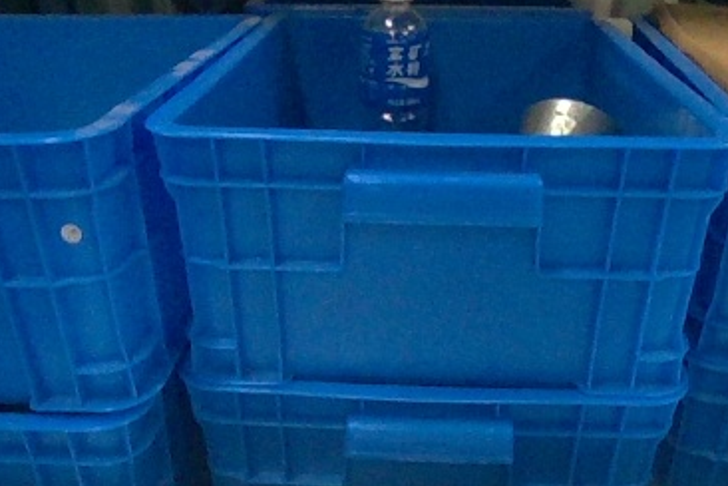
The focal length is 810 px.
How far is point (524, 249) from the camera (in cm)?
44.2
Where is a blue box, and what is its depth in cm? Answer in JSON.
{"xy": [476, 253], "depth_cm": 44.3}
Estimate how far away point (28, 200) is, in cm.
39.4
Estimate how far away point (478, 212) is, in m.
0.414
